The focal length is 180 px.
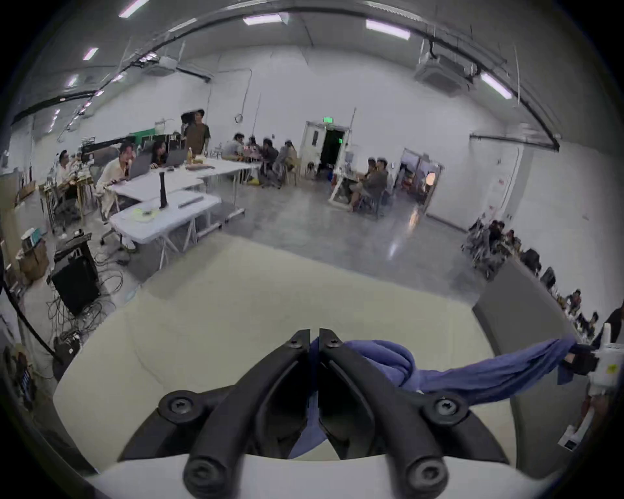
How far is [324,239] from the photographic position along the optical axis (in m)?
2.569

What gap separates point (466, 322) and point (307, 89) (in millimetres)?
7390

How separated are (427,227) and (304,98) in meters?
5.973

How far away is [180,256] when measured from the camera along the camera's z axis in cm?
86.9

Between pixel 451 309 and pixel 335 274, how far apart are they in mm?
840

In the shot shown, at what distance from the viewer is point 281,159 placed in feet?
13.141

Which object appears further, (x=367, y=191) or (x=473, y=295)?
(x=367, y=191)

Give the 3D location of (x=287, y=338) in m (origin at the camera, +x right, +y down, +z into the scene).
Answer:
(-0.094, 0.332, 0.642)

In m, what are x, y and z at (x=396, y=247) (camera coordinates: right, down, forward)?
(1.439, -0.042, 2.979)

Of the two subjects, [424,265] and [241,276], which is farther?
[424,265]

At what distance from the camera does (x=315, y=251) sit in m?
2.216

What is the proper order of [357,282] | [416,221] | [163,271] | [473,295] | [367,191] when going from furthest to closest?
[416,221] → [367,191] → [473,295] → [357,282] → [163,271]

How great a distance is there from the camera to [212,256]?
3.094 feet

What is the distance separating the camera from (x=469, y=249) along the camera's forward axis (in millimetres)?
4064

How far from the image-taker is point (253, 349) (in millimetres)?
569

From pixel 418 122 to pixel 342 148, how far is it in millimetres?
2999

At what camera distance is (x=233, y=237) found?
3.820 ft

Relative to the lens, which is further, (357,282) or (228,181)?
(228,181)

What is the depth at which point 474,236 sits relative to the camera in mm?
3680

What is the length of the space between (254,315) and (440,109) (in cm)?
792.4

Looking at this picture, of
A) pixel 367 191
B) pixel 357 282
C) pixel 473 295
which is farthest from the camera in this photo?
pixel 367 191

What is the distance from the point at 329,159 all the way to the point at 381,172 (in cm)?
320.2

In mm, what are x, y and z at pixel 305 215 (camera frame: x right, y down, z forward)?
(-127, -600, 3198)
